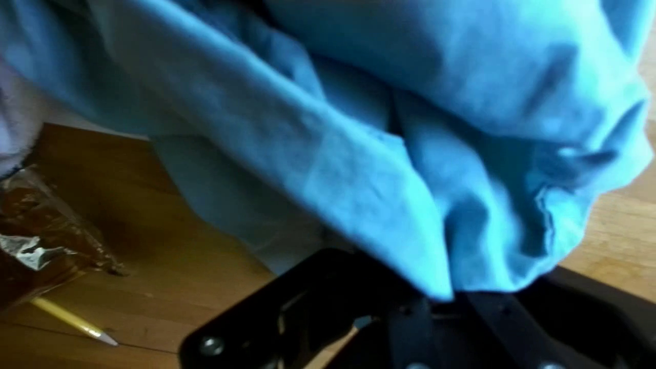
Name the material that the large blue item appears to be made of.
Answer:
Woven fabric, perhaps cotton
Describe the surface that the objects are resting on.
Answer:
A brown wooden surface
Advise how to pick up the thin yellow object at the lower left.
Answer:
Grip it gently across its narrow shaft, keeping clear of the tip.
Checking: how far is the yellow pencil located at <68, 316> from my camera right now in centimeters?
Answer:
About 29.7 centimetres.
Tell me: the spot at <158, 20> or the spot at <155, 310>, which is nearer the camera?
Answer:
The spot at <158, 20>.
